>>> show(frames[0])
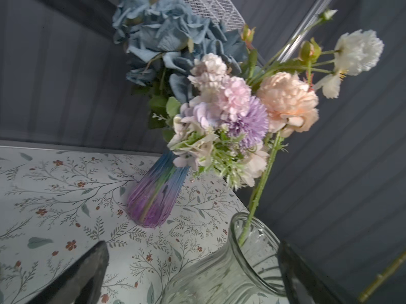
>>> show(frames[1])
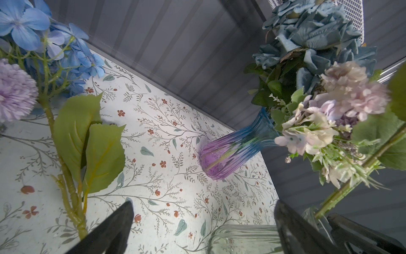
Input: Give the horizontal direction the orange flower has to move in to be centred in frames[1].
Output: Right.
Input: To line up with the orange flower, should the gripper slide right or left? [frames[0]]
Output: Left.
